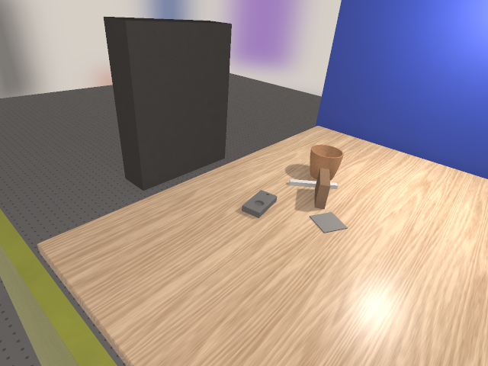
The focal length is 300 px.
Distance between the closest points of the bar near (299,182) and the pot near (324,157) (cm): 2.3
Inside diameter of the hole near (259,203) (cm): 2.6
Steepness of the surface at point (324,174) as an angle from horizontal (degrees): 0
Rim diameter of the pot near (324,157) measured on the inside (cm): 9.3
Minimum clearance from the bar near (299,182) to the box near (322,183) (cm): 1.2
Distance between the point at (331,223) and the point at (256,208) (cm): 19.3
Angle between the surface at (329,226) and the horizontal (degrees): 0
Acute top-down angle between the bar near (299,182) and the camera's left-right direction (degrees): 1
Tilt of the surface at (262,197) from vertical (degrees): 89
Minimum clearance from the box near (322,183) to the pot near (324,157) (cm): 4.8
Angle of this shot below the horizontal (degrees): 30
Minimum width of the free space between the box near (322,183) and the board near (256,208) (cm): 10.4
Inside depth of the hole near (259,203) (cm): 0.5
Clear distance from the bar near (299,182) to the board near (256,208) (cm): 10.5
